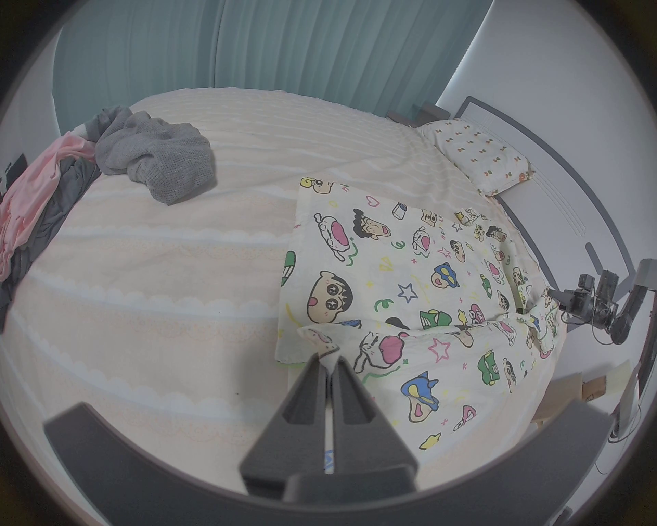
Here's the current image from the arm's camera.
[INFO] the surface at (x=390, y=114) camera distance (centimetres): 117.1
[INFO] closest between the surface at (x=355, y=284) and the surface at (x=288, y=358): surface at (x=288, y=358)
[INFO] the surface at (x=344, y=362) depth estimate (centimetres): 7.7
